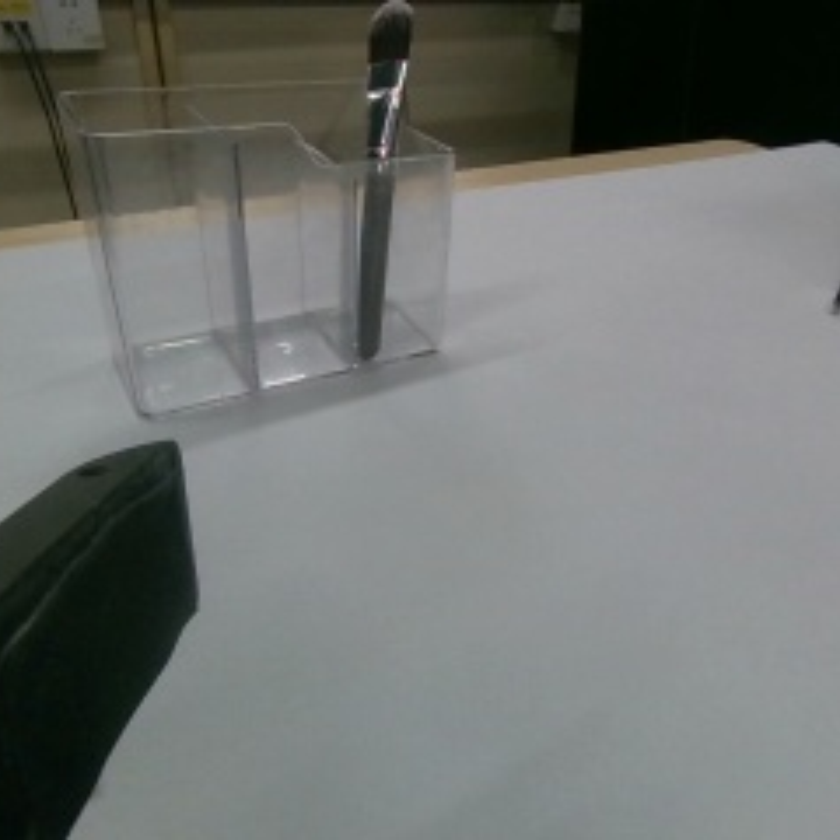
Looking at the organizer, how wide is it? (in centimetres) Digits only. 12.6
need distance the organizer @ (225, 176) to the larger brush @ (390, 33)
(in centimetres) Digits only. 10.8
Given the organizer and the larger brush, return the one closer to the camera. organizer
